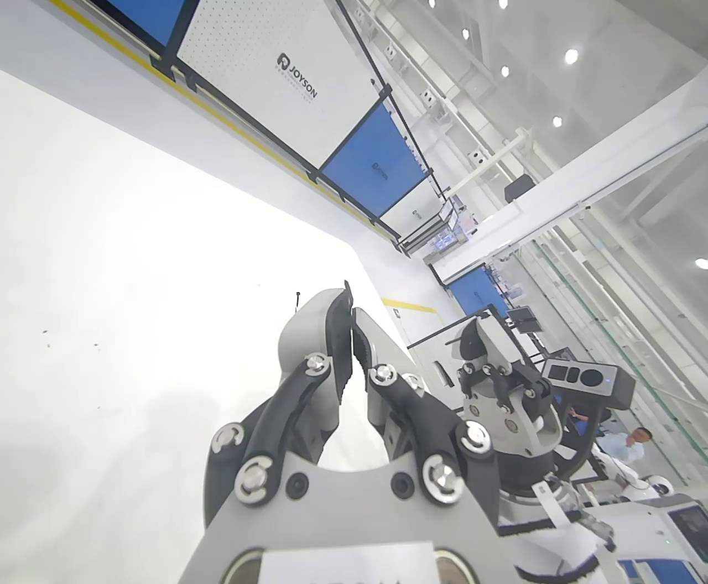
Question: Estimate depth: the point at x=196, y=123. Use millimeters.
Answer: Around 1449 mm.

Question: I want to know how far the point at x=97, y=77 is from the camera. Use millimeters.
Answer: Around 1083 mm.

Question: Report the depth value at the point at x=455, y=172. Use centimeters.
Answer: Around 477.3 cm.

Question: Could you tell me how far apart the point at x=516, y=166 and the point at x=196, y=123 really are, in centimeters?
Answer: Around 530.9 cm.

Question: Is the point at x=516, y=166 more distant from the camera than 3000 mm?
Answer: Yes.

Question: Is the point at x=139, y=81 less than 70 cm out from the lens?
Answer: No.

